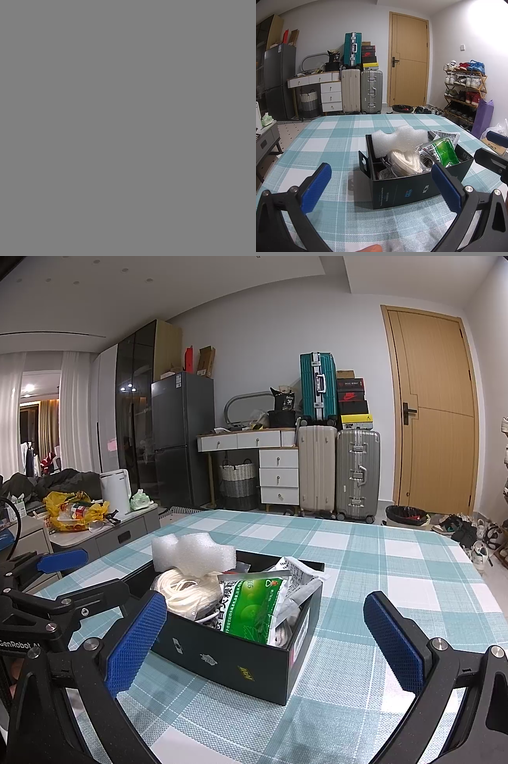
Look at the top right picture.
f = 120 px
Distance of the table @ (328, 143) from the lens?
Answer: 32.4 centimeters
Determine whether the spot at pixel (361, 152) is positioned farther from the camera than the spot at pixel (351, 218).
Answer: yes
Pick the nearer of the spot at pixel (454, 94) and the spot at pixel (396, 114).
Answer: the spot at pixel (396, 114)
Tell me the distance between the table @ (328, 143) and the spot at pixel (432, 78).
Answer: 265.4 centimeters
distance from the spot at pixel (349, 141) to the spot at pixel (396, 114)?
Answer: 32.3 centimeters
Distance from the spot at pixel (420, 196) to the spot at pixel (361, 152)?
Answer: 12.4 centimeters
